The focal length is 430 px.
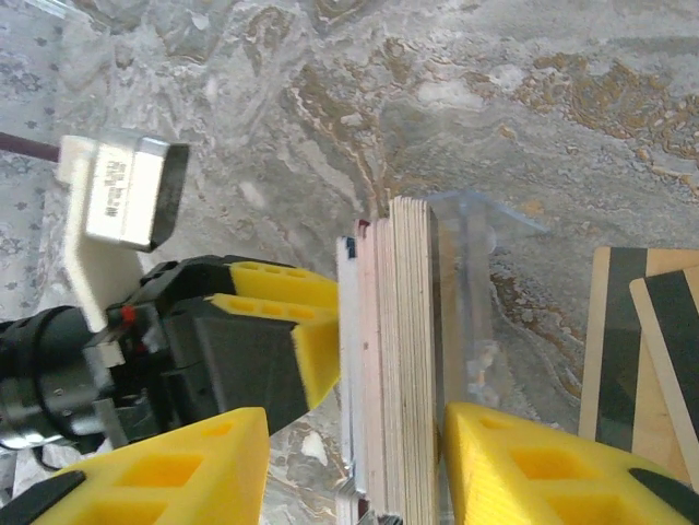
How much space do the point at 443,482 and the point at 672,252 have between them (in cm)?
13.4

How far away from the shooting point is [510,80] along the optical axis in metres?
0.204

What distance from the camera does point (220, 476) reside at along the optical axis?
0.064m

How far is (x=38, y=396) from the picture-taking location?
165 mm

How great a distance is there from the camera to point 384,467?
0.094 m

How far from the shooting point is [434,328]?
0.092 m

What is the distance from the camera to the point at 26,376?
0.164 metres

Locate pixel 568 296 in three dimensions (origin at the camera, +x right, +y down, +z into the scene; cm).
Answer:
(9.4, 1.5, 18.4)

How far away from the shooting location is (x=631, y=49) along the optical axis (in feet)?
0.571

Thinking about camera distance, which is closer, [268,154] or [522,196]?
[522,196]

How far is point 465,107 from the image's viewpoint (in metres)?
0.217

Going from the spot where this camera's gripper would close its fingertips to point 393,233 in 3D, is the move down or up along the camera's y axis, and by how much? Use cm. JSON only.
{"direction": "up", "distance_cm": 4.2}

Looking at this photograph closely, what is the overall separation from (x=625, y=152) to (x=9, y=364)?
26.1 cm

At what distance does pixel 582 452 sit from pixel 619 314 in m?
0.126

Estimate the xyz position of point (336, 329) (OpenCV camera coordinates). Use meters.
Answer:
(-0.006, 0.027, 0.171)

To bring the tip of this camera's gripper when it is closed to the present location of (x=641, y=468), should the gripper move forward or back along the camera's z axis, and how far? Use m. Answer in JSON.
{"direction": "back", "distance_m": 0.031}

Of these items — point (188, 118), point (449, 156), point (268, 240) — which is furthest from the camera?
point (188, 118)

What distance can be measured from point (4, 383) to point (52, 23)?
2.138ft

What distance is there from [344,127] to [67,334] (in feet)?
0.604

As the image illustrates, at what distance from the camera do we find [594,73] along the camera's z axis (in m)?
0.182

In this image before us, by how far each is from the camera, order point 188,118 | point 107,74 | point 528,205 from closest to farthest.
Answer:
point 528,205
point 188,118
point 107,74

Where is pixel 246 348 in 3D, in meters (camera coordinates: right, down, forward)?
(-0.038, 0.031, 0.155)

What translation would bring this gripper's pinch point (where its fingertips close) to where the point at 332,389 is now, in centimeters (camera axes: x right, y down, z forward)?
(-1.2, 4.1, 16.5)

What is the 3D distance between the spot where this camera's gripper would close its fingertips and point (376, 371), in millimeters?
12

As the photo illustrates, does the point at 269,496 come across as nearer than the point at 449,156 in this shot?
No

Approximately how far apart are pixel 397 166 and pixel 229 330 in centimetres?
13.6

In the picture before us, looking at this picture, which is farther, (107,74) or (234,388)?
(107,74)
